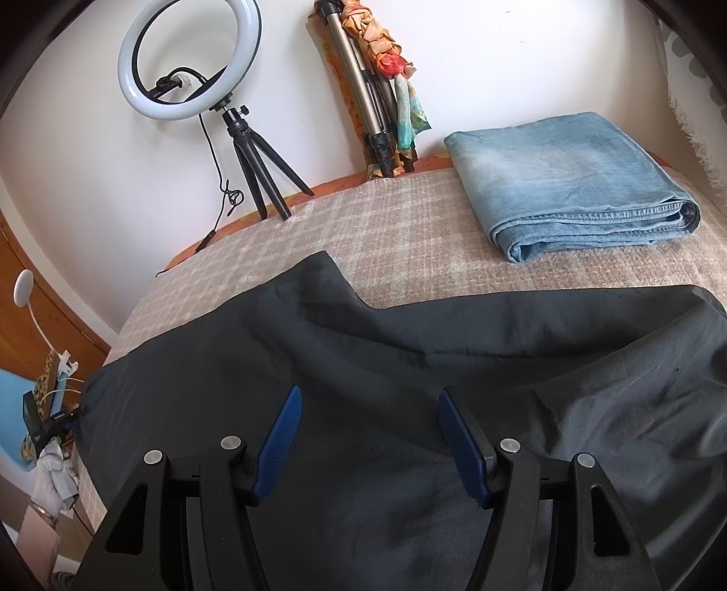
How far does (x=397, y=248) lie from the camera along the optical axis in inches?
9.81

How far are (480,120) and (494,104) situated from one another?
3.7 centimetres

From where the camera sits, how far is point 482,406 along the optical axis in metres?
0.122

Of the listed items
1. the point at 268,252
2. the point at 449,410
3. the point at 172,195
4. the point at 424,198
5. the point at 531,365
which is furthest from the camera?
the point at 172,195

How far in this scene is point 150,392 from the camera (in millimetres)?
241

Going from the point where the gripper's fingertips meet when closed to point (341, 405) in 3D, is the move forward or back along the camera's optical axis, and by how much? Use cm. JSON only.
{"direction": "forward", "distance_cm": 2.5}

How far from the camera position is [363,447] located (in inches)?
5.48

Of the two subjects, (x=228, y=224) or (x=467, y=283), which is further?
(x=228, y=224)

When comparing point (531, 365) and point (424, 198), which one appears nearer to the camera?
point (531, 365)

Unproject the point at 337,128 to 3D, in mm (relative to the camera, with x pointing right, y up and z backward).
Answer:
(-48, 302, -381)

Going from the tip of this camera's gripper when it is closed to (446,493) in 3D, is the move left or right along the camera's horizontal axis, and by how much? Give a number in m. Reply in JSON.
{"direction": "right", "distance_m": 0.037}

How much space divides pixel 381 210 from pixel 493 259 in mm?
155

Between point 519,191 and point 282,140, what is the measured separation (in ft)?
1.282

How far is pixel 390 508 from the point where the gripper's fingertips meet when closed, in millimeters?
61

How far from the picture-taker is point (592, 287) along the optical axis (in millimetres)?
150

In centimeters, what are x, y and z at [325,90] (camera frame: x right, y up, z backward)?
(-6.4, 34.7, -32.7)

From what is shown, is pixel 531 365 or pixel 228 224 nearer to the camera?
pixel 531 365

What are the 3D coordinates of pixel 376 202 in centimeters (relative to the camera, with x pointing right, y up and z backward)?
(1.2, 13.8, -32.5)

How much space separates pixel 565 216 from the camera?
16.5 centimetres

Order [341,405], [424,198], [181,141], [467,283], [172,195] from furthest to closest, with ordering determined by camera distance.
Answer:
1. [172,195]
2. [181,141]
3. [424,198]
4. [467,283]
5. [341,405]

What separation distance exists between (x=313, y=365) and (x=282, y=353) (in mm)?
29

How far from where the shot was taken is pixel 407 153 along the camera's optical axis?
13.58 inches

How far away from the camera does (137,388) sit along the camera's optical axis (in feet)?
0.849

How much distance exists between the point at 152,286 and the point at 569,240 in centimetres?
79.3

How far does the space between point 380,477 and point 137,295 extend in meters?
1.211

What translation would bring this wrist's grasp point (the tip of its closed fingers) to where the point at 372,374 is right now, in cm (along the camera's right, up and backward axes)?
(0.2, 0.3, -2.7)

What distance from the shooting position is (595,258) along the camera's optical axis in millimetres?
162
